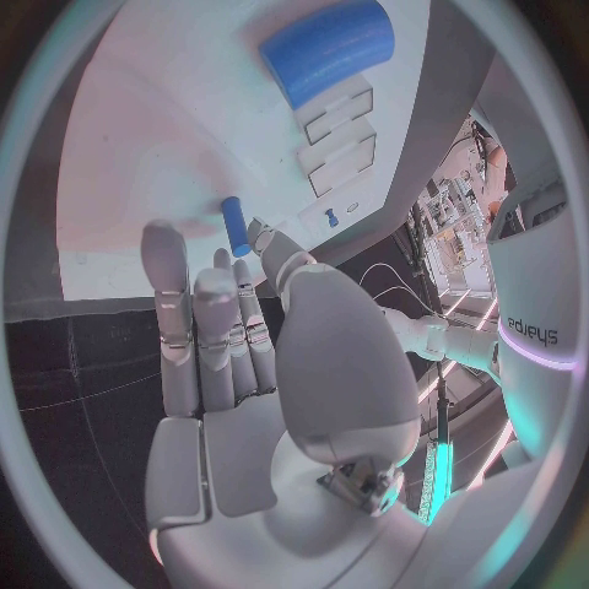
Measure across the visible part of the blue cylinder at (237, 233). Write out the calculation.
True span ≈ 4.4 cm
Edges: (228, 197), (243, 255)
Span in pixels = √((243 - 228)² + (255 - 197)²) = 60 px
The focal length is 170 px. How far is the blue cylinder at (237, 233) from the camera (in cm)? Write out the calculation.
Distance = focal length · true span / span in pixels = 170 · 4.4 / 60 = 12.5 cm
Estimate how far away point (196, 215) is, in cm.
13.2
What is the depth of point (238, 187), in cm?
12.8
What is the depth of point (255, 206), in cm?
16.2
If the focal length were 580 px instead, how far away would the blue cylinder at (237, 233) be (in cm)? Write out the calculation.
Distance = focal length · true span / span in pixels = 580 · 4.4 / 60 = 42.5 cm
